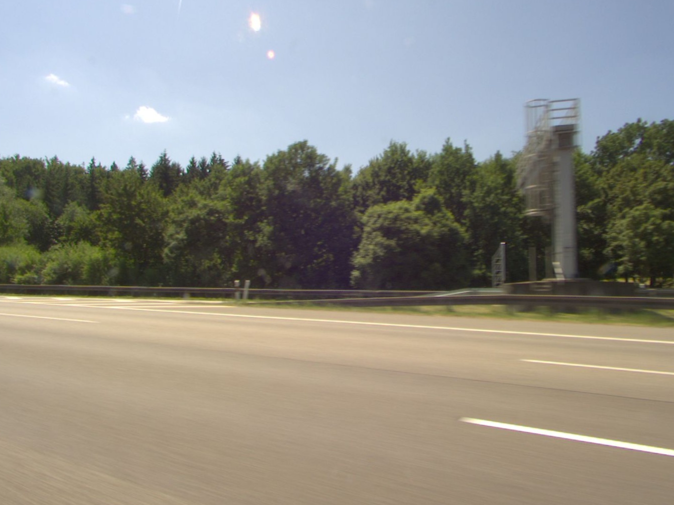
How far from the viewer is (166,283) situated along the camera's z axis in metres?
39.9

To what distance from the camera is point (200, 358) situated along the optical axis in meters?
8.23

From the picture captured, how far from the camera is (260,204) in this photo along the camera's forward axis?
130 ft

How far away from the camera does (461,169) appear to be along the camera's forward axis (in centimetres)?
4672

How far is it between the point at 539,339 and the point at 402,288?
21.8 m

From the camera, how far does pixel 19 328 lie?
12535 millimetres

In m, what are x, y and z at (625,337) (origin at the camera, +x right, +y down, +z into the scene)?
(6.65, 1.89, 11.24)

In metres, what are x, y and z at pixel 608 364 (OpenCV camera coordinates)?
(4.34, 1.73, 7.79)

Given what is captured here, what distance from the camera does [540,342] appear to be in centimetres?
1036

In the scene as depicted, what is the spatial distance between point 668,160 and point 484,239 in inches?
966

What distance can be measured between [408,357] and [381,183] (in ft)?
135

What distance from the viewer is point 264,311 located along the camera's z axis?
18251mm

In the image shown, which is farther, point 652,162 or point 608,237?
point 652,162

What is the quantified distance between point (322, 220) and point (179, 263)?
1229cm

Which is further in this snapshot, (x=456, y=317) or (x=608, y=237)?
(x=608, y=237)

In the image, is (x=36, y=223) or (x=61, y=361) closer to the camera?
(x=61, y=361)

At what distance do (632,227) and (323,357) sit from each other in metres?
44.3

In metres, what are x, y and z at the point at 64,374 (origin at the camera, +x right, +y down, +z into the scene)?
(-3.94, 1.69, 7.05)

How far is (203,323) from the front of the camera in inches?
546

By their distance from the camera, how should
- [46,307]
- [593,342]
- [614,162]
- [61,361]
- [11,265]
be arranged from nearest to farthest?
[61,361] → [593,342] → [46,307] → [11,265] → [614,162]

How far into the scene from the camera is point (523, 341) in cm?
1061

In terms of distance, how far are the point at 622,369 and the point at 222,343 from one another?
7.16 m

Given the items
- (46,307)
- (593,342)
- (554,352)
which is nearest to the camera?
(554,352)
